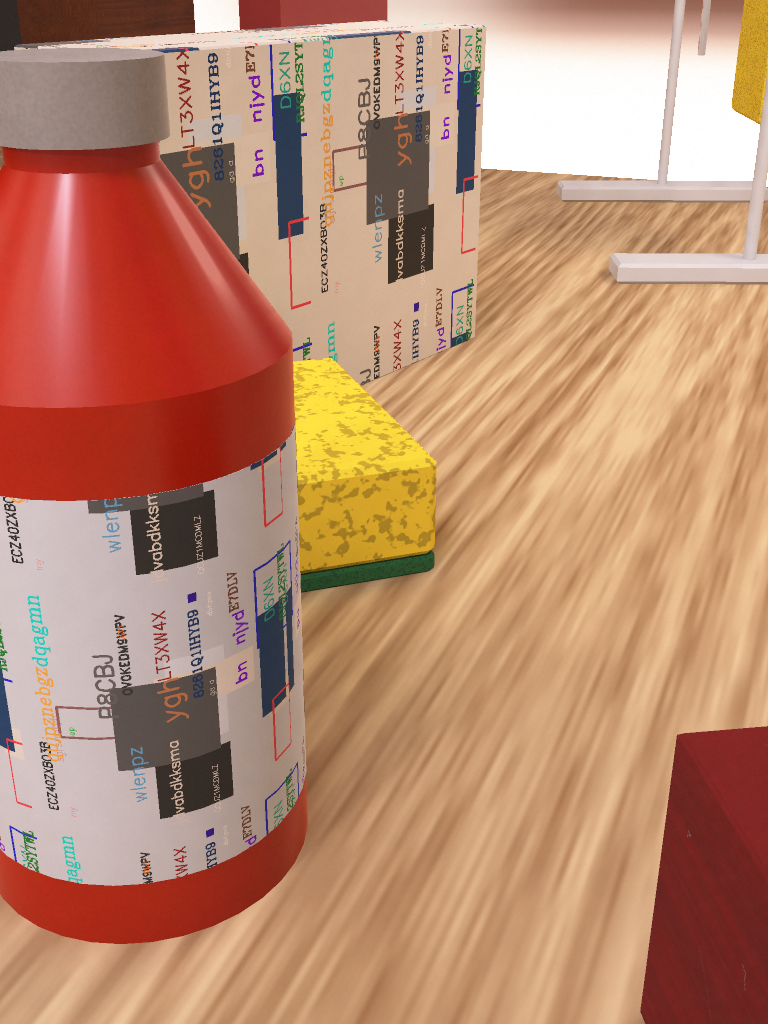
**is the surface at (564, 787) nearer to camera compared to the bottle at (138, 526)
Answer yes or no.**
No.

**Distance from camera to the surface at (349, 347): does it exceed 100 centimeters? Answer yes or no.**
No.

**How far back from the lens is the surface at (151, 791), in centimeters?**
Around 21.7 centimeters.

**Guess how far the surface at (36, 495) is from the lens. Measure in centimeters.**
Around 19.1 centimeters.

